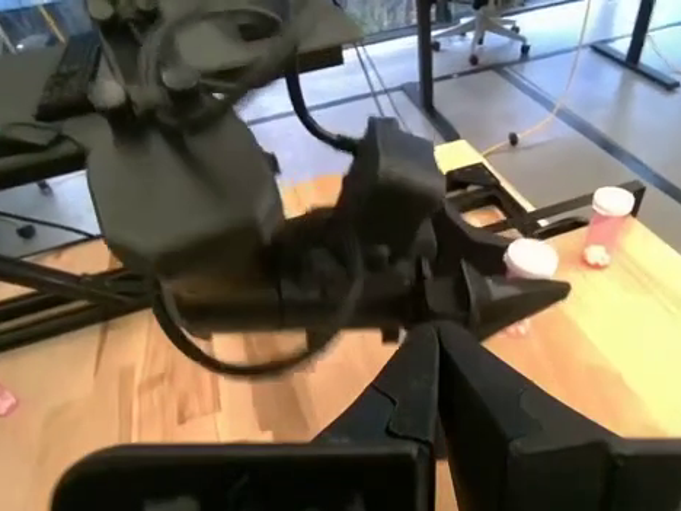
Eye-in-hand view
The real-world width of the white cap @ (530, 256) is close to 28mm.
The distance from the camera to the white cap @ (530, 256) is 248mm.
Along the camera's viewing axis, the pink bottle @ (614, 201) is 331mm out.
